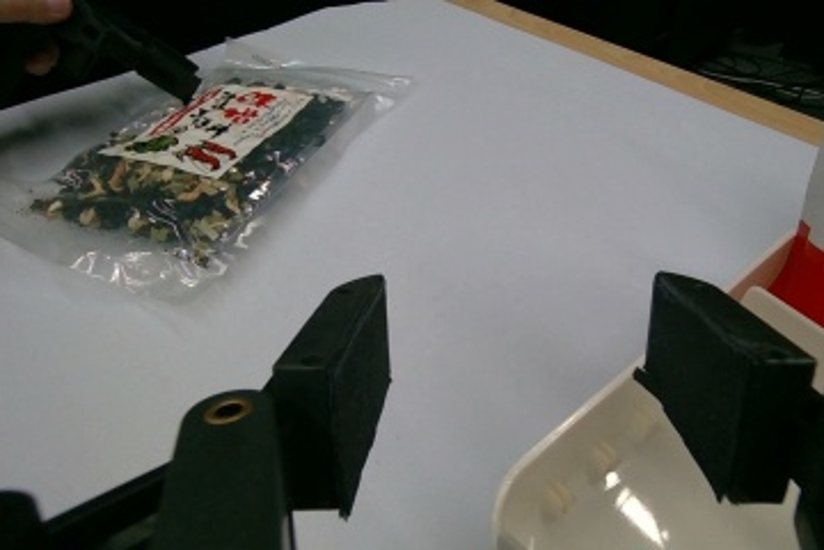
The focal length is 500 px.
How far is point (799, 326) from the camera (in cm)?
17.9
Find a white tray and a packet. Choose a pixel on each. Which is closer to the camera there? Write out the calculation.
White tray: at (605, 489), depth ≈ 19.8 cm
Packet: at (149, 209), depth ≈ 30.3 cm
Comparison: 19.8 < 30.3
Closer: white tray
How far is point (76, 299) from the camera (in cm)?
28.4
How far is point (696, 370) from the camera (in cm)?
8.1
